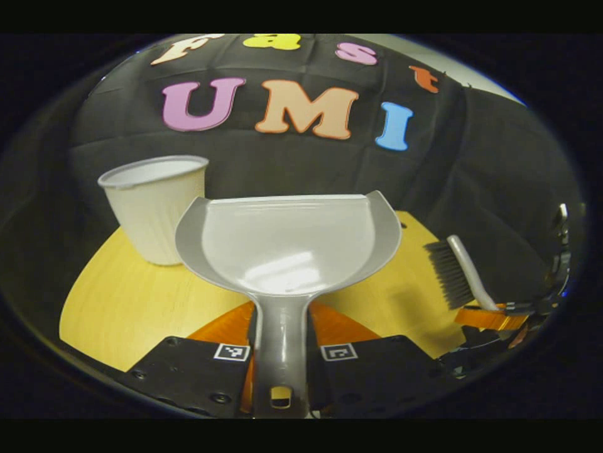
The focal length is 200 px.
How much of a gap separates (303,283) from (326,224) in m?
0.064

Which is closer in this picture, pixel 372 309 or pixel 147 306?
pixel 147 306

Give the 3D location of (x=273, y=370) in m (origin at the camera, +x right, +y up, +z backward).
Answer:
(-0.012, -0.083, -0.076)

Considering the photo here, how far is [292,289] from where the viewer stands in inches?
5.58

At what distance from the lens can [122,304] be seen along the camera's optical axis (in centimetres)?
18.5

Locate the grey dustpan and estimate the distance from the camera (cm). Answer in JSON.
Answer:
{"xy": [285, 242], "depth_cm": 16.7}

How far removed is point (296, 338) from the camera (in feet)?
0.302

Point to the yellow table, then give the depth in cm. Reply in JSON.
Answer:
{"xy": [134, 302], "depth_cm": 19.8}

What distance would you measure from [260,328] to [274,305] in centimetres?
2.0

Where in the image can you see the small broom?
(458,274)

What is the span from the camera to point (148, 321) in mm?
180

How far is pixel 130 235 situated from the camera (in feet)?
0.734

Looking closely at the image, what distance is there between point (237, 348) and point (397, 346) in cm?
7.1

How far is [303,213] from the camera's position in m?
0.184

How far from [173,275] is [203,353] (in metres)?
0.269

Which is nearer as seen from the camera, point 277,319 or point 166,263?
point 277,319

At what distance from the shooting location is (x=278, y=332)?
9.6 centimetres

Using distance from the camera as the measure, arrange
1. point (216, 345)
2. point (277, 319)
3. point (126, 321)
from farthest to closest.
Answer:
point (126, 321)
point (277, 319)
point (216, 345)

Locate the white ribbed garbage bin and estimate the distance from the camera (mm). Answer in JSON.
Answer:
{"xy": [156, 207], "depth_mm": 211}

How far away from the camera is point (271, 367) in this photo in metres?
0.078

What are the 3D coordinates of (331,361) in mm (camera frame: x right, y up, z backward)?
(13, -60, -62)
